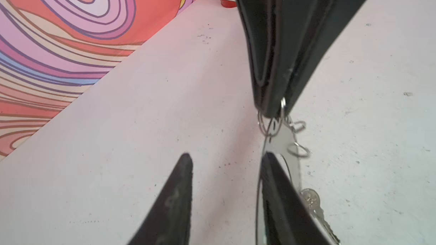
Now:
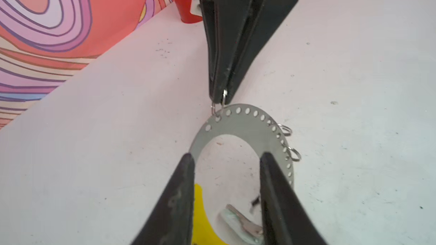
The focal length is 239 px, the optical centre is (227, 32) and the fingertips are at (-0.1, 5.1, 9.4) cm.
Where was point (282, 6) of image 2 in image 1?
out of view
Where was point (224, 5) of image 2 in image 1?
out of view
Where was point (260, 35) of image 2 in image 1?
[339, 15]
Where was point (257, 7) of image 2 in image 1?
out of view
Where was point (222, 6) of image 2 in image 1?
out of view
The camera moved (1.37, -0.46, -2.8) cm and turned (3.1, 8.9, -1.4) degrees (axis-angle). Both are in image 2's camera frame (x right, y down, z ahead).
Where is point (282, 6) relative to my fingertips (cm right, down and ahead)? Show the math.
Match in image 1: out of view, so can't triangulate
Estimated depth ≈ 13.2 cm
Right of the camera = (x − centre x) × depth / focal length = (282 − 227) × 13.2 / 239 = 3.0 cm
Down from the camera = (y − centre y) × depth / focal length = (6 − 32) × 13.2 / 239 = -1.4 cm
From the fingertips = (right, down, depth) − fingertips = (3.0, -1.4, 13.2) − (-0.1, 5.1, 9.4) = (3.1, -6.5, 3.8) cm
Is that point where the fingertips would close? no
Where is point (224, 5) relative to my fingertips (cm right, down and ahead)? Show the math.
Match in image 1: out of view, so can't triangulate
Estimated depth ≈ 12.5 cm
Right of the camera = (x − centre x) × depth / focal length = (224 − 227) × 12.5 / 239 = -0.2 cm
Down from the camera = (y − centre y) × depth / focal length = (5 − 32) × 12.5 / 239 = -1.4 cm
From the fingertips = (right, down, depth) − fingertips = (-0.2, -1.4, 12.5) − (-0.1, 5.1, 9.4) = (-0.1, -6.5, 3.1) cm
Is that point where the fingertips would close? no
